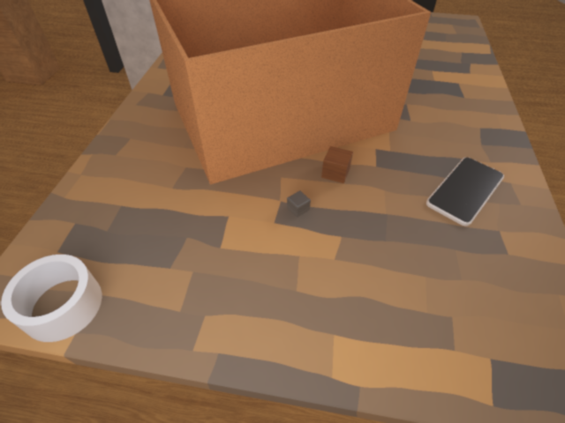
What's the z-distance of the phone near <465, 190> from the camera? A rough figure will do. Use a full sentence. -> Seen from the camera, the phone near <465, 190> lies at a depth of 24in.
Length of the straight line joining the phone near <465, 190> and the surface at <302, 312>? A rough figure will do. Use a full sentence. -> The straight-line distance between the phone near <465, 190> and the surface at <302, 312> is 14in.
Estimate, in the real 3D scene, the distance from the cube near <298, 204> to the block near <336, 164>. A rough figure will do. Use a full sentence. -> Between the cube near <298, 204> and the block near <336, 164>, the distance is 4in.
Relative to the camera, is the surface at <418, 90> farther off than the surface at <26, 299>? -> Yes.
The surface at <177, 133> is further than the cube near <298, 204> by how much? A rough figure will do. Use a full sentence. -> The distance from the camera to the surface at <177, 133> exceeds that to the cube near <298, 204> by 6in.
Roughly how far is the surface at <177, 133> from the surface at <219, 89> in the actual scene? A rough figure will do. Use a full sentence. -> The distance separating the surface at <177, 133> and the surface at <219, 89> is roughly 9in.
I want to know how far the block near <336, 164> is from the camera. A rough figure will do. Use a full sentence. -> The estimated depth of the block near <336, 164> from the camera is 24in.
